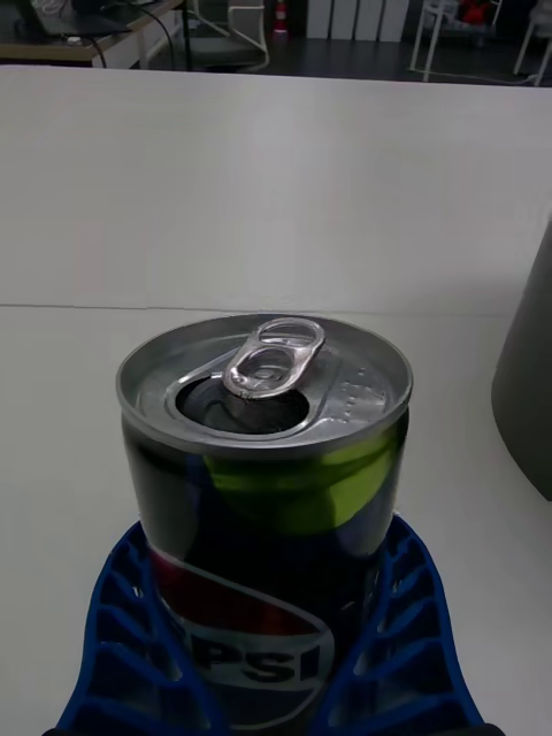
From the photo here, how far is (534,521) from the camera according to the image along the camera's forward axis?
18.1 centimetres

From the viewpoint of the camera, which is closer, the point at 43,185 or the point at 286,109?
the point at 43,185

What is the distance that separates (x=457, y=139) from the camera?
0.54 m

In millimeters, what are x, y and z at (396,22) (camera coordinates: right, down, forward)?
(1052, -3003, 3860)

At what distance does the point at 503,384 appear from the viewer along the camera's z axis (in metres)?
0.21

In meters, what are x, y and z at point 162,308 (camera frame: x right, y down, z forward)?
(-0.068, -0.038, 0.275)

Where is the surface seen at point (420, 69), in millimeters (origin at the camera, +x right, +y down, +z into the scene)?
(1135, -2339, 3479)

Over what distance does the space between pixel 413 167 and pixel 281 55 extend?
3.96m

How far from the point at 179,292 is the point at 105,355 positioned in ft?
0.23

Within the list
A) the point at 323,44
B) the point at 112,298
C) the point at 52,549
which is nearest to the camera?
the point at 52,549

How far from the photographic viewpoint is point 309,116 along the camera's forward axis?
589mm

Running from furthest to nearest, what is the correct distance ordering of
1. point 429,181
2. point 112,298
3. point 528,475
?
point 429,181 → point 112,298 → point 528,475

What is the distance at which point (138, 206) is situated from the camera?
0.38 metres

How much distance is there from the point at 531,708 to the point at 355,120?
0.62 meters

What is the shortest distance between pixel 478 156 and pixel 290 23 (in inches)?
176.58

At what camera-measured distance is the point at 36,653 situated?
141 millimetres

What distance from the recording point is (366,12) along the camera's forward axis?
151.03 inches

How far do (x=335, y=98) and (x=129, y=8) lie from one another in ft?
4.68

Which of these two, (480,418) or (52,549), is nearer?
(52,549)

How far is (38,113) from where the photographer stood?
1.818 ft

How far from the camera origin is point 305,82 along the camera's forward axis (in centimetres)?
71.9

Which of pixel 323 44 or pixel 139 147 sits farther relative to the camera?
pixel 323 44

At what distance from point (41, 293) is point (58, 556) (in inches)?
6.97
